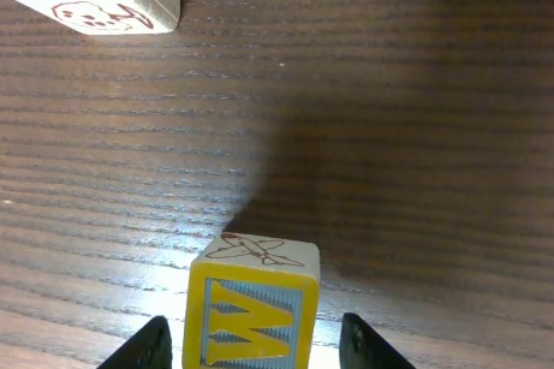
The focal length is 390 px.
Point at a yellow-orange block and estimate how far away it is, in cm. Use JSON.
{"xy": [254, 284], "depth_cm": 8.7}
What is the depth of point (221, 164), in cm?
11.5
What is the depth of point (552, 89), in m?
0.099
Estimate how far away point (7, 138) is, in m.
0.126
